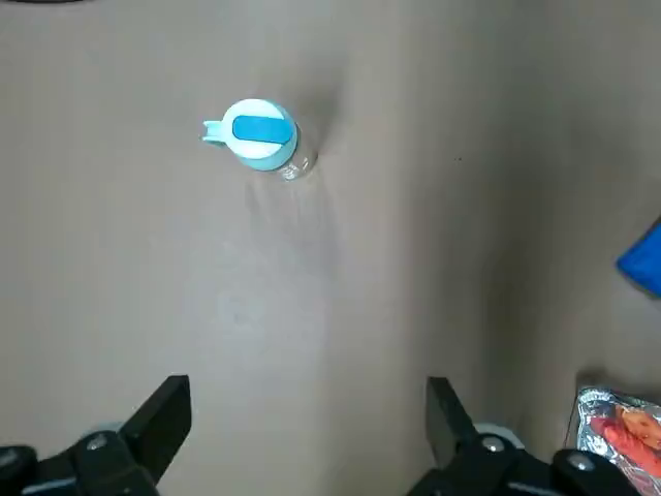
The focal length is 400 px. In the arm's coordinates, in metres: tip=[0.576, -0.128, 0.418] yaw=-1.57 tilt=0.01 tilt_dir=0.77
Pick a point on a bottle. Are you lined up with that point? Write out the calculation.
Bottle: pixel (258, 129)
Going straight down, the gripper lands at: (334, 255)
Gap right in the picture ≈ -0.063 m
Gap up in the picture ≈ 0.138 m
Picture right, in the arm's axes = (cos(yaw), sin(yaw)) = (cos(-1.57), sin(-1.57)) = (0.001, -1.000)
Picture up, in the arm's axes = (-sin(yaw), cos(yaw)) = (1.000, 0.001)
Move = gap right × picture right + gap up × picture up = -0.063 × (0.001, -1.000) + 0.138 × (1.000, 0.001) = (0.138, 0.063) m
New position = tip + move = (0.576, -0.128) + (0.138, 0.063) = (0.714, -0.065) m
Length of the move = √(0.138² + 0.063²) = 0.152 m
Lined up (within 0.02 m)? 0.152 ≥ 0.02, so no
